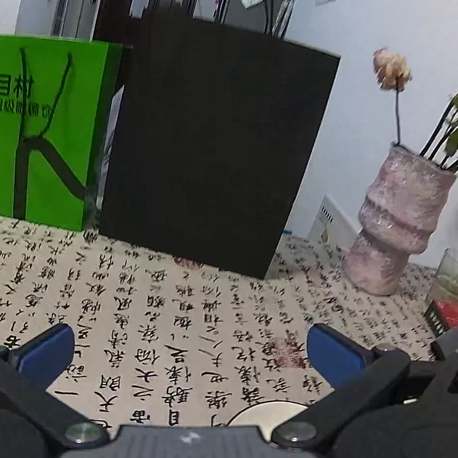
Which side of the frame, right or left, holds the green paper bag at (x=51, y=89)?
left
Which border of the image, right or left, is nearer to the pink vase?
right
Would turning the camera right reduce the error in centring the pink vase?
yes
